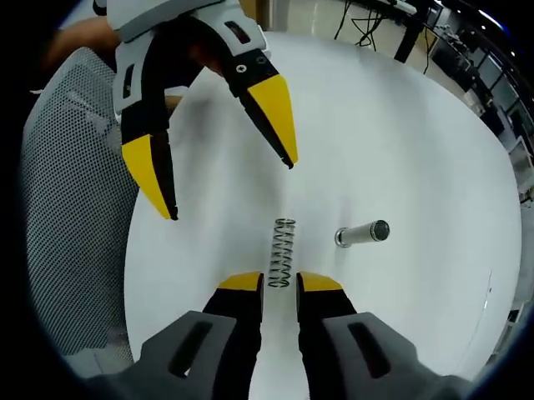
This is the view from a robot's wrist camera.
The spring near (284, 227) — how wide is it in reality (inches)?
It measures about 0.6 inches.
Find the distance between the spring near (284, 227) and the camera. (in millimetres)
Close to 131 millimetres.
